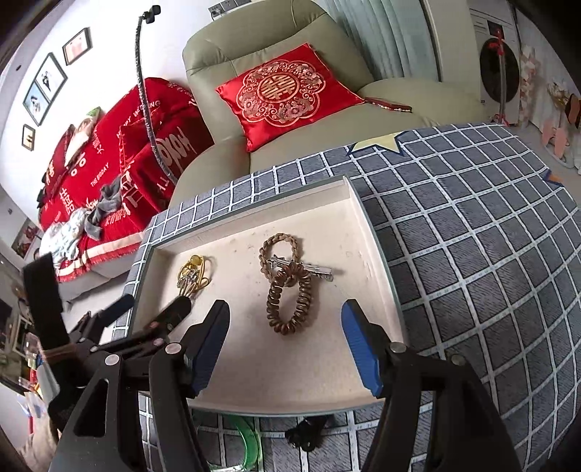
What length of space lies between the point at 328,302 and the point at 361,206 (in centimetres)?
9.1

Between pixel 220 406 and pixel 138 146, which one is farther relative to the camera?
pixel 138 146

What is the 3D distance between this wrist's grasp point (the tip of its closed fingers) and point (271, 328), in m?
0.07

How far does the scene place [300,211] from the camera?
0.839ft

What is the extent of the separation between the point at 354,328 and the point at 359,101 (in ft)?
2.35

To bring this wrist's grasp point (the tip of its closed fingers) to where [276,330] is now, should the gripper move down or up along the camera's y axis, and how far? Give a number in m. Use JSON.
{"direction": "down", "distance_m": 0.033}

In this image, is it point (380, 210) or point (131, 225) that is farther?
point (131, 225)

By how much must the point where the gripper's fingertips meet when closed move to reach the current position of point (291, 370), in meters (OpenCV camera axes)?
(0.005, 0.063, 0.033)

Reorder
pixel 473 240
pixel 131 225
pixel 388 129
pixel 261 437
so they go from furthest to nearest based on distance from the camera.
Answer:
pixel 131 225, pixel 388 129, pixel 473 240, pixel 261 437

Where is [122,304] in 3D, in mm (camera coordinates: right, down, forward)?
(-186, 65, 202)

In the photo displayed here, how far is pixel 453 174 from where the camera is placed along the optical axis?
20.6 cm

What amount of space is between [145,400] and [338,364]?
24.0cm

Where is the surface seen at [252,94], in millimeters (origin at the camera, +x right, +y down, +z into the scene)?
(-111, -525, 630)

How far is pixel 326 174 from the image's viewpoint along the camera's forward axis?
0.939ft

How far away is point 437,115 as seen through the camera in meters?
0.39

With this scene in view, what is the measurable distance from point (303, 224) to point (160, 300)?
21.6 cm

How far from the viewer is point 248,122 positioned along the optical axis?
0.65 meters

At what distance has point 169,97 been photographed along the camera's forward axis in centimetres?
97.8

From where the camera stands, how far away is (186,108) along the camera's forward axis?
3.359ft

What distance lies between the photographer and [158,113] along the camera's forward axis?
3.005 feet

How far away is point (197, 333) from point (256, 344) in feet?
0.37

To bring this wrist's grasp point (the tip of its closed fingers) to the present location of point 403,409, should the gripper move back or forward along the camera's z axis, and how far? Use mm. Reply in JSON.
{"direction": "back", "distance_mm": 83}

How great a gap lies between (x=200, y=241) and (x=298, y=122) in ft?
1.69

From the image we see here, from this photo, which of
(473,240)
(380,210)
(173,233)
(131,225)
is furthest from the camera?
(131,225)

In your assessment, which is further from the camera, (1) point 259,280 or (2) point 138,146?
(2) point 138,146

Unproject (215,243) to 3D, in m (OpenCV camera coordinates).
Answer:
(-0.091, -0.006, 0.285)

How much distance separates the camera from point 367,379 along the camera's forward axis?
7.2cm
